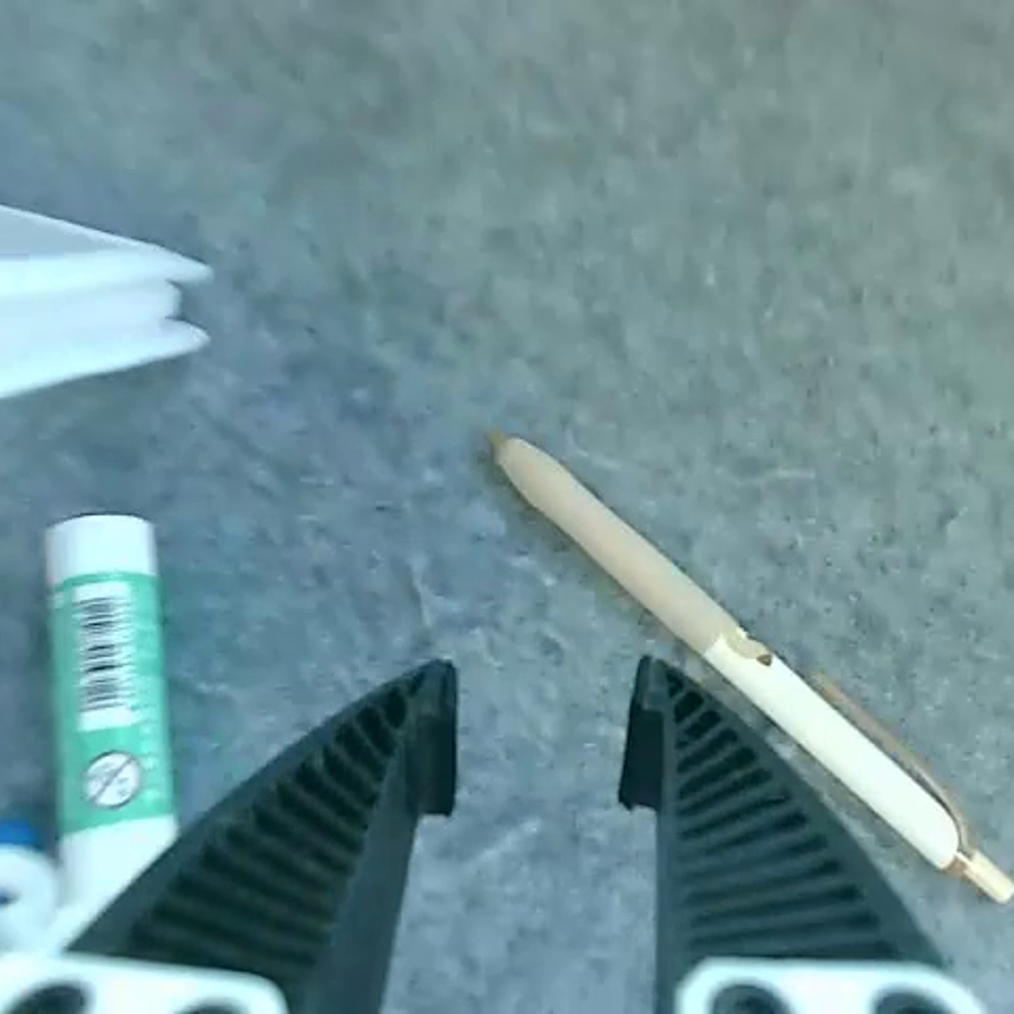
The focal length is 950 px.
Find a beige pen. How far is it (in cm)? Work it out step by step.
Location: (712, 636)
Opposite edges: (501, 436), (1013, 893)
Size in pixels = √((1013 - 501)² + (893 - 436)²) = 686 px
True size ≈ 14.6 cm
Distance from the camera = focal length · true size / size in pixels = 950 · 14.6 / 686 = 20.2 cm
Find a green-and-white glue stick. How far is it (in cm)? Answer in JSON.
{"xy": [108, 708], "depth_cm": 17.9}
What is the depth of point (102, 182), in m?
0.234
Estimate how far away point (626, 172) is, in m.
0.251
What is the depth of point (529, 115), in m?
0.254
